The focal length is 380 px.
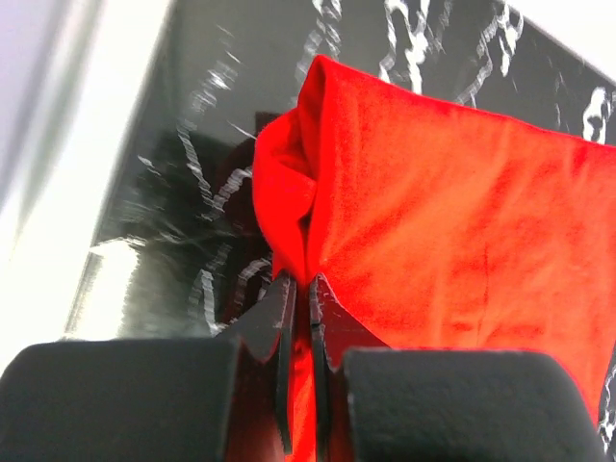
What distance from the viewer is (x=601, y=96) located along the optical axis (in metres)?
0.255

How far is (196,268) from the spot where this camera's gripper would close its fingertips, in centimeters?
6.1

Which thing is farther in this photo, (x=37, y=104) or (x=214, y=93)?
(x=214, y=93)

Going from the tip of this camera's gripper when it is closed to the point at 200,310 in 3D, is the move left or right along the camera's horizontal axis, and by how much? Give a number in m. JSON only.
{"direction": "left", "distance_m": 0.051}

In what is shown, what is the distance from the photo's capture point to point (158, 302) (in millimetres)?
177

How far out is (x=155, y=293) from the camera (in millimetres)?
176

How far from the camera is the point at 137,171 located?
0.167m

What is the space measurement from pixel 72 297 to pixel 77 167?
0.057 m

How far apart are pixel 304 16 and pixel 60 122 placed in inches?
4.79

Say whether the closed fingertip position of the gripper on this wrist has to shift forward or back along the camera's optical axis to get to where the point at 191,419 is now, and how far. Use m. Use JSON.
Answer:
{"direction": "back", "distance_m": 0.110}

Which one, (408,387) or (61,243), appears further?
(61,243)

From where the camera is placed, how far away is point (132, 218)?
0.169 m

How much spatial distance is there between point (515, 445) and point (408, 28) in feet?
0.718

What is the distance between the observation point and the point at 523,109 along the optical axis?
0.768 ft

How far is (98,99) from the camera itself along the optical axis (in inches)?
6.28

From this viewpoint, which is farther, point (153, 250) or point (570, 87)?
point (570, 87)

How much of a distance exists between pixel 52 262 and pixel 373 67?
0.181 m

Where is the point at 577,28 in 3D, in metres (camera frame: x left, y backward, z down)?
(-0.166, -0.230, -0.128)

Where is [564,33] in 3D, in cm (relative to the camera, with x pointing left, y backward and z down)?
(-16.1, -23.4, -12.7)

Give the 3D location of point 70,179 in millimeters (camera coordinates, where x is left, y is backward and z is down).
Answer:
(103, -160, -24)

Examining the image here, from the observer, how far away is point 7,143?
144 millimetres

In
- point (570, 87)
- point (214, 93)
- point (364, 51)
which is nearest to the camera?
point (214, 93)

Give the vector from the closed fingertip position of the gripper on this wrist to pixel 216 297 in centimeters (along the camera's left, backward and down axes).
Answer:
(4.4, -3.6, 1.2)

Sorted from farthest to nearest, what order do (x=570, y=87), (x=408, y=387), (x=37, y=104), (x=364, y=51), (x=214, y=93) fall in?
(x=570, y=87) > (x=364, y=51) > (x=214, y=93) > (x=37, y=104) > (x=408, y=387)

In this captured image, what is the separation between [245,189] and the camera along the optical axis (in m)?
0.184

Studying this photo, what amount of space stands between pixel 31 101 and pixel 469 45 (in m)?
0.221

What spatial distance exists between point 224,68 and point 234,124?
1.01 inches
